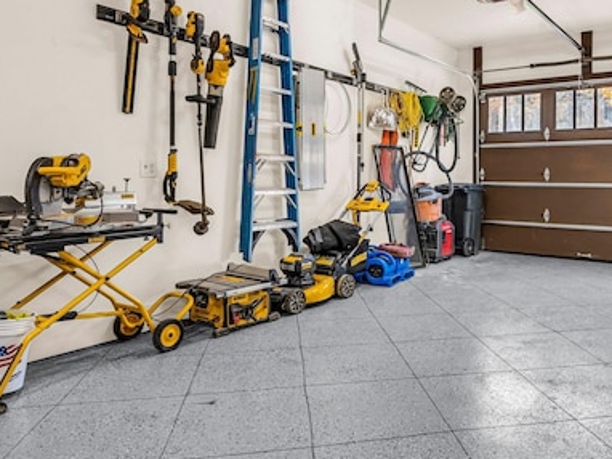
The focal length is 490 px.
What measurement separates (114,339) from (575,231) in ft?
19.1

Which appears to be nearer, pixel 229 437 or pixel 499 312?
pixel 229 437

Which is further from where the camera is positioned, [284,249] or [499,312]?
[284,249]

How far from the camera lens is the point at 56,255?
303cm

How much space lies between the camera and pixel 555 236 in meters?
6.64

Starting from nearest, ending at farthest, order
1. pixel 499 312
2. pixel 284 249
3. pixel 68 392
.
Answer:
1. pixel 68 392
2. pixel 499 312
3. pixel 284 249

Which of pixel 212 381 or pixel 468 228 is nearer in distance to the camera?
pixel 212 381

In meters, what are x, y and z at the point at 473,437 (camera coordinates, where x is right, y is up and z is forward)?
(0.74, -0.90, 2.13)

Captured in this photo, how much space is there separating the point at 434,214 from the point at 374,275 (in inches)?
61.3

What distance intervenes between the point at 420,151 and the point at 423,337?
364 centimetres

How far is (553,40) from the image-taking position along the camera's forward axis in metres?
6.40

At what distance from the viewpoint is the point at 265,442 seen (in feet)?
7.34

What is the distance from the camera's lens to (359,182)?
575 cm

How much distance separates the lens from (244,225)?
436 cm

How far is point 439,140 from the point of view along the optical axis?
22.9 feet

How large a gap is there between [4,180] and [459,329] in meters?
3.07

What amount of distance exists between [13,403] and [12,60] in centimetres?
189

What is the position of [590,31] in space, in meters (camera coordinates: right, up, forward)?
(3.96, 2.75, 6.02)

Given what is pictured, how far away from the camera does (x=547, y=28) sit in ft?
20.1

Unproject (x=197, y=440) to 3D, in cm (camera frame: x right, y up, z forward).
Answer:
(-43, -88, 230)

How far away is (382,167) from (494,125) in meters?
2.47

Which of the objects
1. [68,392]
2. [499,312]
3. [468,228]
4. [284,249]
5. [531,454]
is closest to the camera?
[531,454]

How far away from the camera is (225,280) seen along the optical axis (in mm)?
3893
